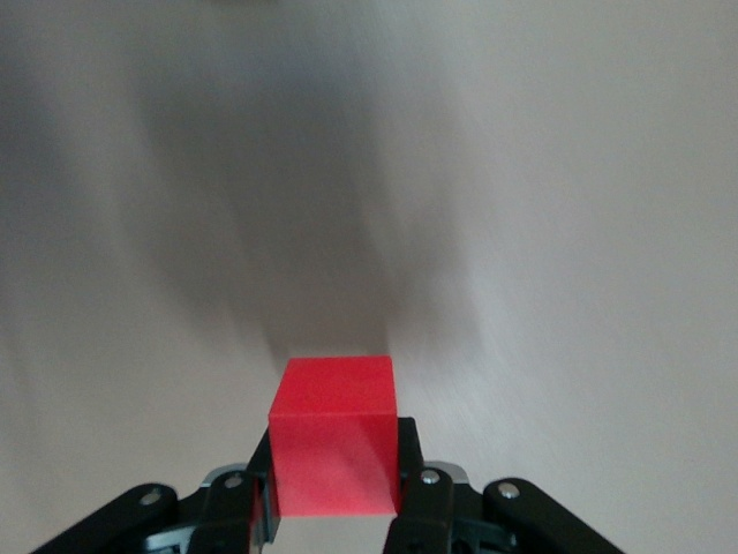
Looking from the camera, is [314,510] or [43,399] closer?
[314,510]

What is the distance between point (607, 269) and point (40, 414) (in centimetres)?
26.0

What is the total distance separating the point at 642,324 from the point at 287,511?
6.20 inches

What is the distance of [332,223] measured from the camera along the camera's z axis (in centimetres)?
18.7

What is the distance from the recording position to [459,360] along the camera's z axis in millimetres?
192

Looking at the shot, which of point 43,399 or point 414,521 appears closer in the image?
point 414,521

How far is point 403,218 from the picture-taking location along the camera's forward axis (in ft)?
0.61

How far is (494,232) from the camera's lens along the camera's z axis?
184 millimetres

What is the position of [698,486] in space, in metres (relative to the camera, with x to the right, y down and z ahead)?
(0.142, 0.090, 0.193)

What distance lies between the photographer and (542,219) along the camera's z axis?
0.18 metres

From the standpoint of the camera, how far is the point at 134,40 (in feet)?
0.60

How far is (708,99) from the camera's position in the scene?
0.571 feet

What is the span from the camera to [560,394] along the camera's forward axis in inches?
7.52

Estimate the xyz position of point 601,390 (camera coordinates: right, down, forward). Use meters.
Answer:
(0.098, 0.048, 0.190)

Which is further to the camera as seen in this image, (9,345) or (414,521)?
(9,345)

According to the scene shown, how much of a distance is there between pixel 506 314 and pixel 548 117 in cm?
8.2

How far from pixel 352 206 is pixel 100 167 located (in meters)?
0.11
